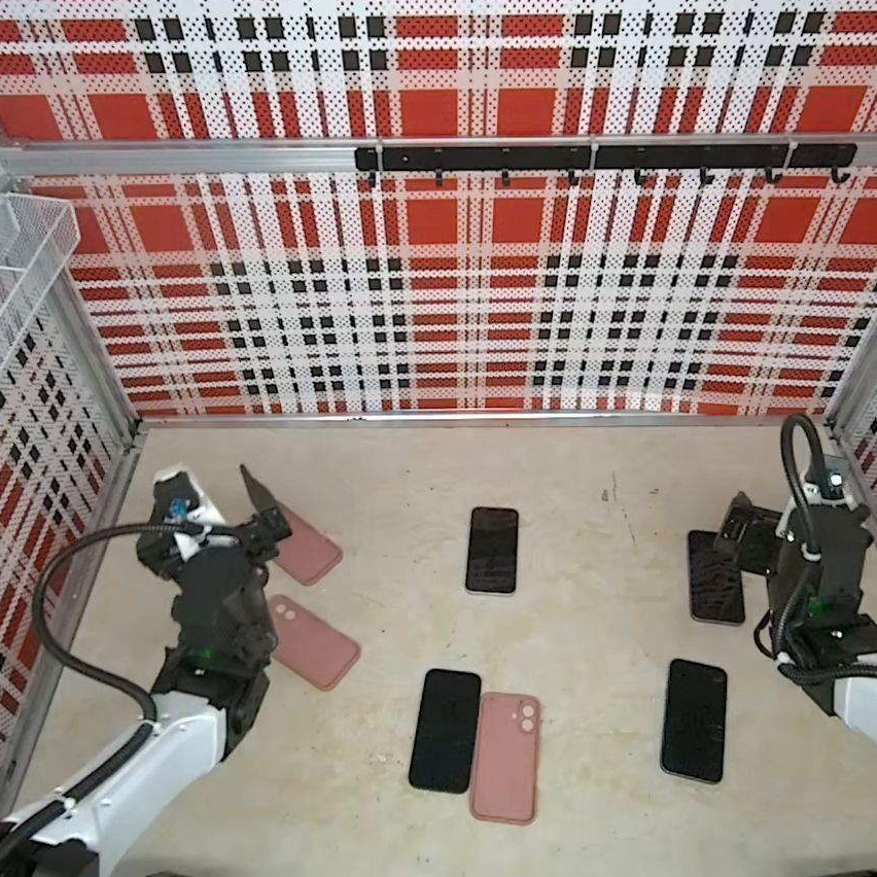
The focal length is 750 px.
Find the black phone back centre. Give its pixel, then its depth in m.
(492, 535), 1.069 m
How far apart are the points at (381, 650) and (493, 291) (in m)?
0.54
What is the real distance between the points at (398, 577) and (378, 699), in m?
0.18
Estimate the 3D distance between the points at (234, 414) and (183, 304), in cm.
23.3
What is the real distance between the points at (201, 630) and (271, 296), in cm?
63.8
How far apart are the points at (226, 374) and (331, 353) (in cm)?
17.8
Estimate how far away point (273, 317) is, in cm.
113.8
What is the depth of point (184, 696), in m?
0.61
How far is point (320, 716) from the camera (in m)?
0.92
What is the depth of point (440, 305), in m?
1.12
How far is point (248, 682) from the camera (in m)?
0.65
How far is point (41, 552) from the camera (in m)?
1.04
